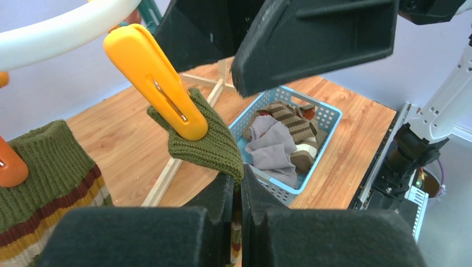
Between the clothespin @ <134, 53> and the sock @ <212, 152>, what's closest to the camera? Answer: The clothespin is closer.
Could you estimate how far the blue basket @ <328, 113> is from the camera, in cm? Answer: Close to 63 cm.
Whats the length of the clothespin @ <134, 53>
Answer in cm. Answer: Estimated 5 cm.
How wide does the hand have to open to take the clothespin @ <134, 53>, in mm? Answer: Just about 16 mm.
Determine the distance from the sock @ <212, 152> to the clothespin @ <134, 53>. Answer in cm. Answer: Looks like 5 cm.
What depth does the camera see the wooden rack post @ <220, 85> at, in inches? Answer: Roughly 29 in from the viewpoint.
